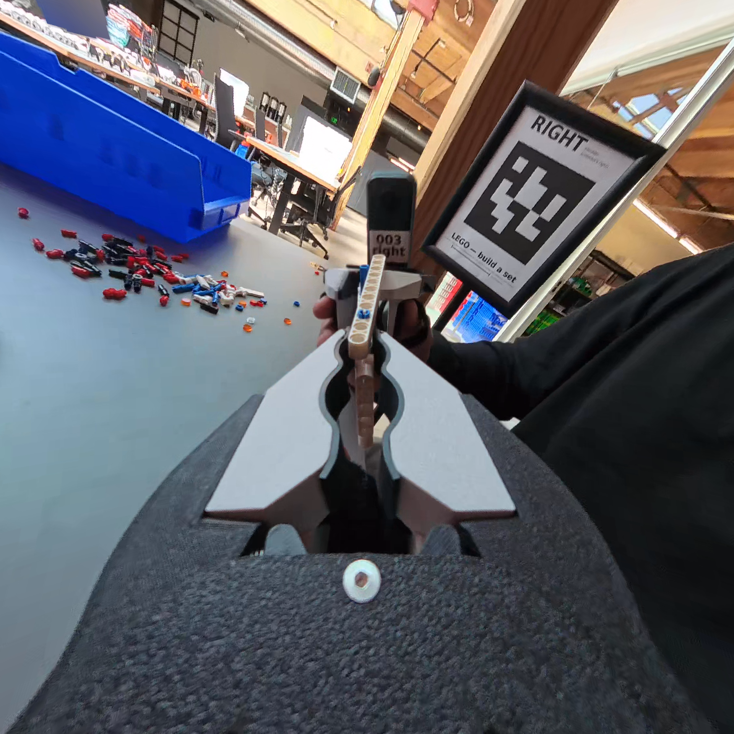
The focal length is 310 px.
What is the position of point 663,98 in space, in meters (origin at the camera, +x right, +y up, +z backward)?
(2.718, 2.462, -2.823)

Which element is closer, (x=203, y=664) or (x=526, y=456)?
(x=203, y=664)

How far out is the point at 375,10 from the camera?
481.8 cm

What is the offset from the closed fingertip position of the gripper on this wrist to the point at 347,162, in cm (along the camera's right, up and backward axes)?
(-29.2, 301.4, -441.2)

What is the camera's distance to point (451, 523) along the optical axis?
0.207 ft

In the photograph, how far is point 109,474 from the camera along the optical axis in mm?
149

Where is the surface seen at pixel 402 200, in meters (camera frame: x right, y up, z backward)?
(0.032, 0.147, -0.273)

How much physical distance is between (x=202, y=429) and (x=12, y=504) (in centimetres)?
8.1

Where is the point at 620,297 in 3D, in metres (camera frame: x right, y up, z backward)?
(0.294, 0.081, -0.357)

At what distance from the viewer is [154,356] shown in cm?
22.1

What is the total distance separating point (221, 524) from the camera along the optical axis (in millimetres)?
62

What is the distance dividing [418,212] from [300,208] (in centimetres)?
304.3

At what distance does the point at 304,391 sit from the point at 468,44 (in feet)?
19.86

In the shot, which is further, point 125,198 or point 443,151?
point 443,151

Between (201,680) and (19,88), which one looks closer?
(201,680)

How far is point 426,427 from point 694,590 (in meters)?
0.24

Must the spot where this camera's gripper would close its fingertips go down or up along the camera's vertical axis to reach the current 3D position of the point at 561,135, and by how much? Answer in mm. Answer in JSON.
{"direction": "up", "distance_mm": 360}

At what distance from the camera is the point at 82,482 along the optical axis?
0.14m

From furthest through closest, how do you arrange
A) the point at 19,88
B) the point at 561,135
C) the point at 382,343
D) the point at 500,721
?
1. the point at 561,135
2. the point at 19,88
3. the point at 382,343
4. the point at 500,721

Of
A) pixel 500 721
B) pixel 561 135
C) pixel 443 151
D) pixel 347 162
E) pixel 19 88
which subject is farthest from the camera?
pixel 347 162

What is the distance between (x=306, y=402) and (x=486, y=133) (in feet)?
2.69

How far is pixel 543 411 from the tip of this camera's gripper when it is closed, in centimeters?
27.5

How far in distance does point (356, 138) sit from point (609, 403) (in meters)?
5.62

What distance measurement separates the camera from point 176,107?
12.680 feet

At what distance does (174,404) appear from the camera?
0.647 feet

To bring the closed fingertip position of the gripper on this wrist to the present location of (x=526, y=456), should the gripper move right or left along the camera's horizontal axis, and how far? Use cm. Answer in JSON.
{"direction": "right", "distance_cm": 4.0}

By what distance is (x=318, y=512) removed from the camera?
7.0 centimetres
